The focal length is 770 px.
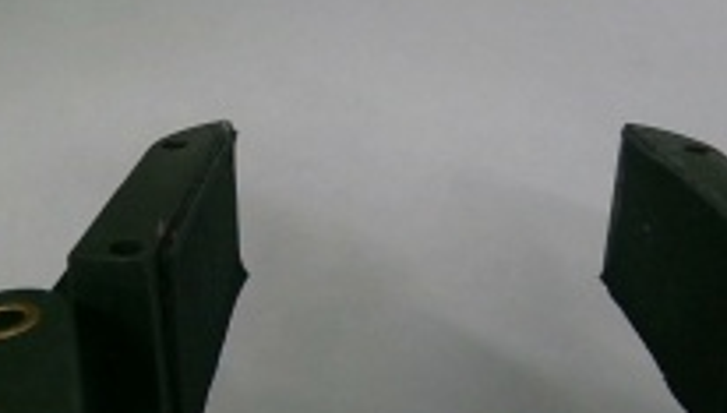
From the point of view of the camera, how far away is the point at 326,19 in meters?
0.164

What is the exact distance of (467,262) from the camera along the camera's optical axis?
0.132 meters

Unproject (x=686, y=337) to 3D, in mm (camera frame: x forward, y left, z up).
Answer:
(83, -34, -14)

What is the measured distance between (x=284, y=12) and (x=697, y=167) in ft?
0.338

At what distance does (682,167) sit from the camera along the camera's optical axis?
8.5 centimetres

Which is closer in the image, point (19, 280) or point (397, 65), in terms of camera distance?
point (19, 280)

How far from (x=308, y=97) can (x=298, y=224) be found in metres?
0.030

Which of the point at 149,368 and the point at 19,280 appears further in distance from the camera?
the point at 19,280

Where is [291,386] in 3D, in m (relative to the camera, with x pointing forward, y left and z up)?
(0.119, 0.011, -0.027)

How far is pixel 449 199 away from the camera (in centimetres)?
13.9

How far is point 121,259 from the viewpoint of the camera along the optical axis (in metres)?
0.067

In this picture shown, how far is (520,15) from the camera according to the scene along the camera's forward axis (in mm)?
166

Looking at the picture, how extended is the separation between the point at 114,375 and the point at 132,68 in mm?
97

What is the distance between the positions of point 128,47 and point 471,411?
0.099m

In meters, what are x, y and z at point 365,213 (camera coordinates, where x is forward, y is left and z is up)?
(0.137, 0.000, -0.001)

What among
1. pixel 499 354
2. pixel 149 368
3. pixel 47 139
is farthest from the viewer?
pixel 47 139

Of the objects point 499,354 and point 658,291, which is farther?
point 499,354

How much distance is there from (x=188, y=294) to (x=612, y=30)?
124 millimetres

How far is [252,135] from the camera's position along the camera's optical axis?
14.5 cm

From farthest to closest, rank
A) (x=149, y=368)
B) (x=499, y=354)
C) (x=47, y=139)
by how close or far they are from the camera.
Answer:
(x=47, y=139)
(x=499, y=354)
(x=149, y=368)

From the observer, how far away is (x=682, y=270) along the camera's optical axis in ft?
0.271

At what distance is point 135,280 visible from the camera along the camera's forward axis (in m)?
0.067
